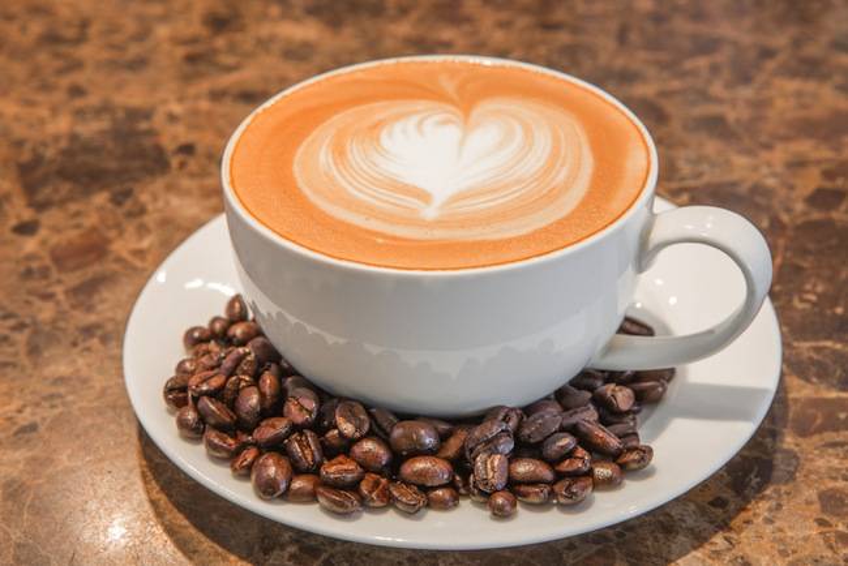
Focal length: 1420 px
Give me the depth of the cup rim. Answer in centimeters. 30.2 centimetres
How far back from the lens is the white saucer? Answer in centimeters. 33.9 centimetres
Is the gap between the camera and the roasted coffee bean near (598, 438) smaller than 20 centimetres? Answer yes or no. no
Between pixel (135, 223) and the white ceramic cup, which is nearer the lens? the white ceramic cup
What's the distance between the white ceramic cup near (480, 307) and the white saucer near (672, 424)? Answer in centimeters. 6.3 centimetres
